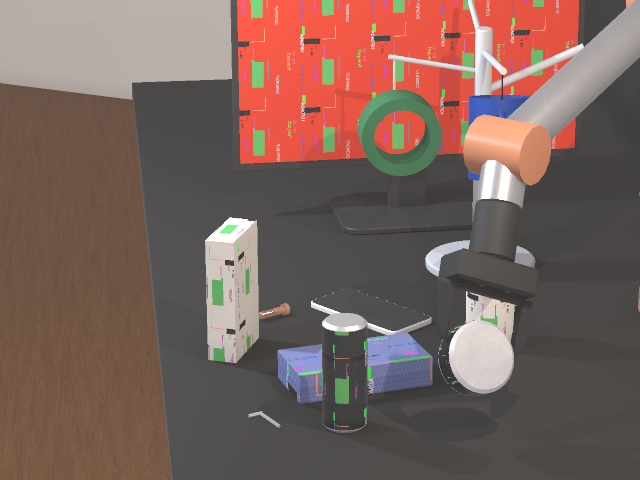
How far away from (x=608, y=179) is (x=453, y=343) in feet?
3.394

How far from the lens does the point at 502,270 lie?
8.821 feet

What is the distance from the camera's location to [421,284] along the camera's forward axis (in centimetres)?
319.0

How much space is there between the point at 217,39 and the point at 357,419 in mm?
4198

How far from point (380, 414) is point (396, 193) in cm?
74.8

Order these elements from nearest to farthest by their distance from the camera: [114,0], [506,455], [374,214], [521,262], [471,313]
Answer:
[506,455] < [471,313] < [521,262] < [374,214] < [114,0]

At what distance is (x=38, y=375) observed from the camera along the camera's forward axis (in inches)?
196.23

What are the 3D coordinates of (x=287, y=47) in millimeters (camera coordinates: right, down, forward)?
(-47, -279, 3359)

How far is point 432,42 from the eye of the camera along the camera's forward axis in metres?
3.386

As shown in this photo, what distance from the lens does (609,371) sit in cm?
289.3

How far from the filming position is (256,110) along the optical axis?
338.4cm

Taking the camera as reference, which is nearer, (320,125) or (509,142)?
(509,142)

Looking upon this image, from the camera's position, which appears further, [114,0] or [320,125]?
[114,0]

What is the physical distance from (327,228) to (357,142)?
5.30 inches

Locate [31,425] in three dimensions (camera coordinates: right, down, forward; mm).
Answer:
(-589, 379, 4735)

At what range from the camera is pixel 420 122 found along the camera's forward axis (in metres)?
3.424

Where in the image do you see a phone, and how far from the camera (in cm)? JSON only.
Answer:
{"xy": [373, 311], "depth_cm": 307.2}

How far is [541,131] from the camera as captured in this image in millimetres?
2729
